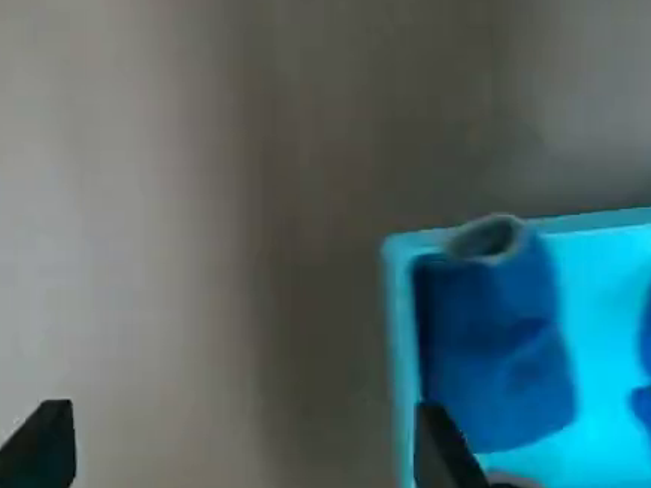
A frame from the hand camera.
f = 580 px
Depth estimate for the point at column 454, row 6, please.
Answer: Roughly 41.2 centimetres from the viewpoint.
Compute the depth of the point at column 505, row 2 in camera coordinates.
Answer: It's roughly 41.5 centimetres from the lens.
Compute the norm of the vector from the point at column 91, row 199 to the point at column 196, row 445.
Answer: Looks like 20.6 centimetres.
